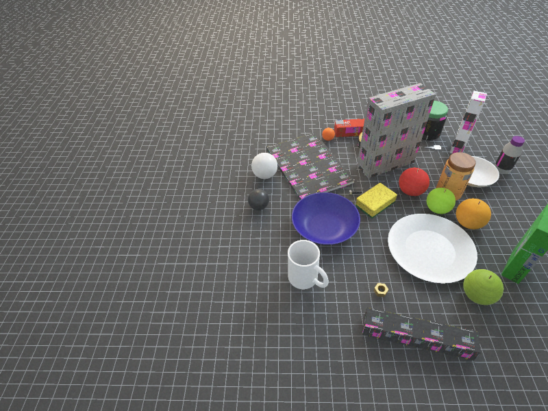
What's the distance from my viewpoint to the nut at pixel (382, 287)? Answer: 83.7 cm
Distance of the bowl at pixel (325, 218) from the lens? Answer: 98.0 cm
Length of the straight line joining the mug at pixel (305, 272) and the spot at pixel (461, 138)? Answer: 65.2 cm
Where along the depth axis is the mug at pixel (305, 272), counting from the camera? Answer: 79.7 cm
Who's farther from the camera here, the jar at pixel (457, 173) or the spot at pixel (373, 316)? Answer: the jar at pixel (457, 173)
